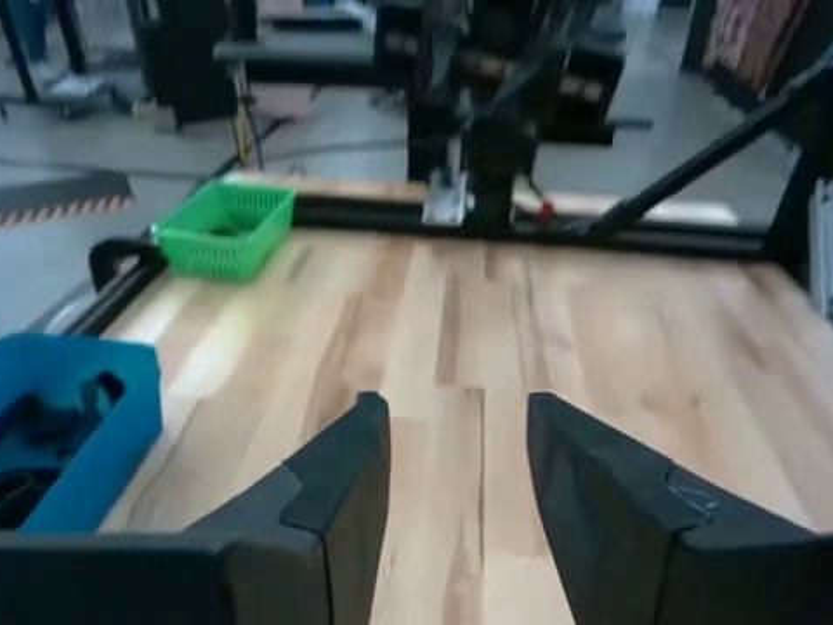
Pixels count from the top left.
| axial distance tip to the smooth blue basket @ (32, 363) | 11 inches |
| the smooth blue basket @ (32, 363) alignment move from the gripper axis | left by 12 inches, down by 5 inches |
